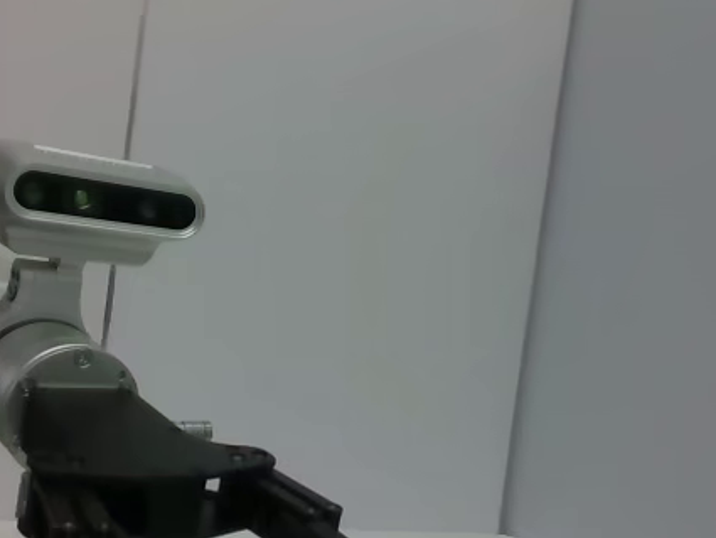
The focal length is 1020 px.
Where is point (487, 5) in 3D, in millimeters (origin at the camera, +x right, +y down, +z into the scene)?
(117, -238, 942)

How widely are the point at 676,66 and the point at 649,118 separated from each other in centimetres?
4.7

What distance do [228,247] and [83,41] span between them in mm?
197

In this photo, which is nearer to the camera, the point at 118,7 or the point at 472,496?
the point at 118,7

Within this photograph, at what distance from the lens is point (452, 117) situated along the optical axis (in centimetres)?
93.6

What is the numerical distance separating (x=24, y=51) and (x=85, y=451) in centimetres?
49.0

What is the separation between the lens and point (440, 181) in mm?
935

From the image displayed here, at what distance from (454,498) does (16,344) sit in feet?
1.971

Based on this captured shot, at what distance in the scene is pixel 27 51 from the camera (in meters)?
0.780

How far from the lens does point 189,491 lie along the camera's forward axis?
0.373m

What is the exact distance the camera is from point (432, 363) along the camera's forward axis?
94.3 cm

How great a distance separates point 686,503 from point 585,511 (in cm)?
11.4

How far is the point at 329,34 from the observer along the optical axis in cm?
88.2

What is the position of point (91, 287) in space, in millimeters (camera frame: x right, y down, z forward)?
(-212, 15, 811)

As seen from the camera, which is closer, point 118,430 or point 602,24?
point 118,430

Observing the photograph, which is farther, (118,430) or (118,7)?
(118,7)

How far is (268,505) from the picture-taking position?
0.399 m

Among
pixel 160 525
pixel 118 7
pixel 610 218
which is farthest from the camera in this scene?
pixel 610 218

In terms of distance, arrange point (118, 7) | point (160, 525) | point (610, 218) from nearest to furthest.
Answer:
1. point (160, 525)
2. point (118, 7)
3. point (610, 218)

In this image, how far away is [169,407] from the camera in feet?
2.778

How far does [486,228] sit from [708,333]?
0.769 ft

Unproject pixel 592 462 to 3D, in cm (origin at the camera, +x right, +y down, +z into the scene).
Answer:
(20.6, 17.1, 89.7)

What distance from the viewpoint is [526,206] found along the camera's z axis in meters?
0.976
